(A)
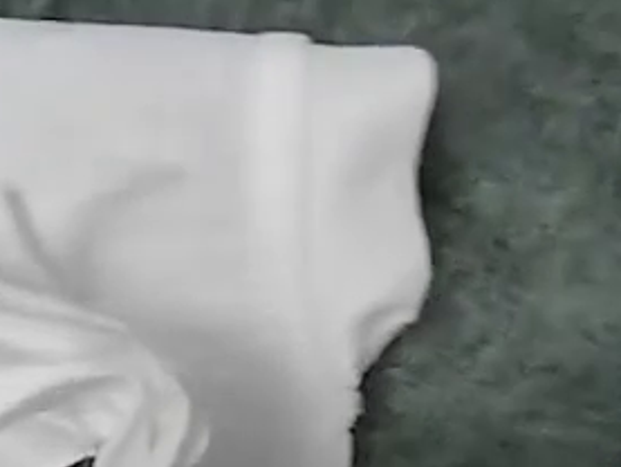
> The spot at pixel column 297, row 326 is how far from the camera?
approx. 0.179 meters
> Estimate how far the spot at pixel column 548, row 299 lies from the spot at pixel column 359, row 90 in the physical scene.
approx. 0.056 meters
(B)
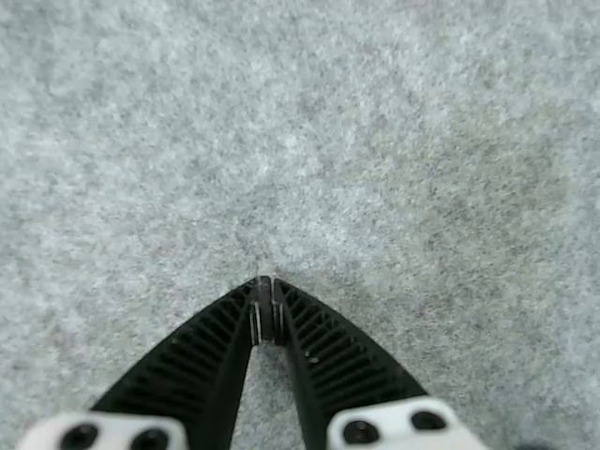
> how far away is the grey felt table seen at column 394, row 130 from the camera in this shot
approx. 0.124 meters
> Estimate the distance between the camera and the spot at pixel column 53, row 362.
approx. 0.130 meters
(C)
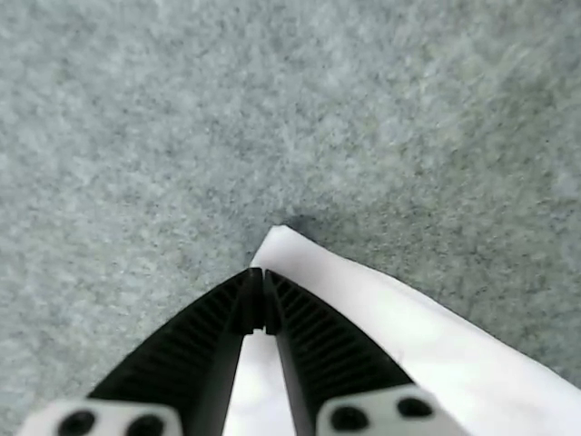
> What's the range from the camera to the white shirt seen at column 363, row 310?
approx. 0.127 meters
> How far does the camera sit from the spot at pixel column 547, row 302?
approx. 0.133 meters
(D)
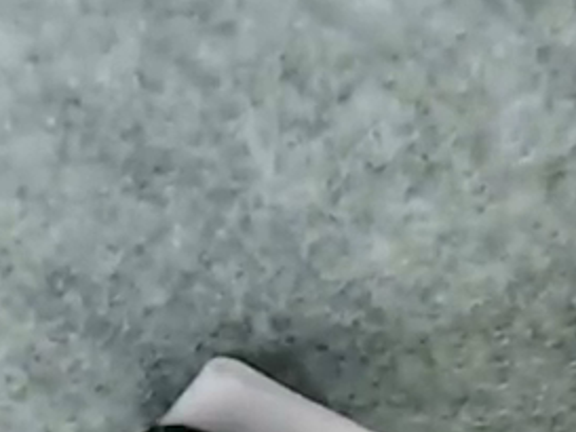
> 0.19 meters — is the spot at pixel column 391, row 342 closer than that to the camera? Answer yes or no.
yes
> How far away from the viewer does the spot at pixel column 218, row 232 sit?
approx. 0.104 meters
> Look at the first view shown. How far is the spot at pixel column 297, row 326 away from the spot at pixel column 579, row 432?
approx. 0.065 meters
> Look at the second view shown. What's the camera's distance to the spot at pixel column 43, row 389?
approx. 0.132 meters
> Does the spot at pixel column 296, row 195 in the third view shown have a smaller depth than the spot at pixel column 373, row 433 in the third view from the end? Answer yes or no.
no
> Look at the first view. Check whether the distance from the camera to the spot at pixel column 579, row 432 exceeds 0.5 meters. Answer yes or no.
no
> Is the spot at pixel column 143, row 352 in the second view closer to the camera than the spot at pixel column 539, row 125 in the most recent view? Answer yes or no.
no
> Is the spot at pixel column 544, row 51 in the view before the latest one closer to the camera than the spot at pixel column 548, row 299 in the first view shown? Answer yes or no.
yes
